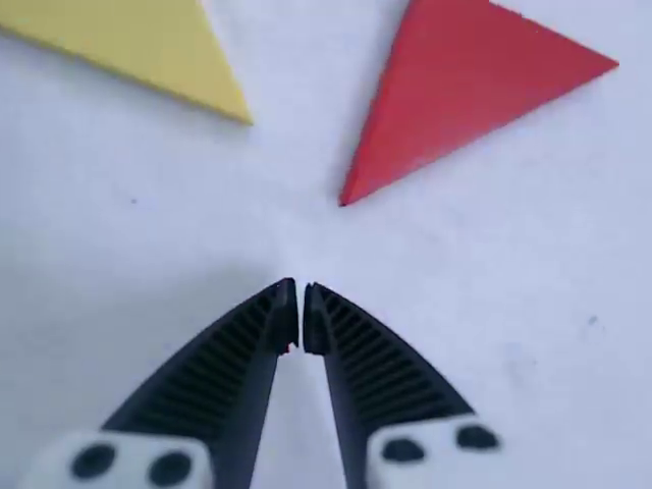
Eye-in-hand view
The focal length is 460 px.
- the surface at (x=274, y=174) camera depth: 14 cm.
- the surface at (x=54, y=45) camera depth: 12 cm.
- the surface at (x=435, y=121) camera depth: 13 cm.
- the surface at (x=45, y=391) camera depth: 13 cm.
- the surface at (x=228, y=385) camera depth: 9 cm.
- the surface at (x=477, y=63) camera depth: 13 cm.
